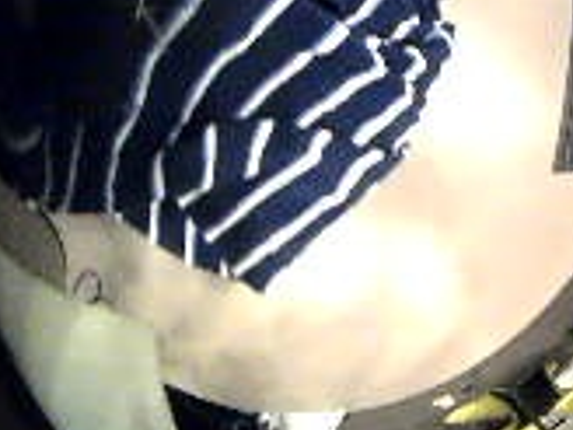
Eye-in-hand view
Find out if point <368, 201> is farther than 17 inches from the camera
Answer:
no
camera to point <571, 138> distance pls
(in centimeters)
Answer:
Estimated at 15.5 centimeters.
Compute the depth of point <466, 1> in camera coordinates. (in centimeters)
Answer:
12.3 centimeters or so.
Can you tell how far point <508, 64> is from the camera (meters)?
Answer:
That's 0.139 meters.
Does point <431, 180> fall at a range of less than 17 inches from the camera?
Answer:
yes
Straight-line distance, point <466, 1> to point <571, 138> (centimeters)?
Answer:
About 20.0 centimeters.
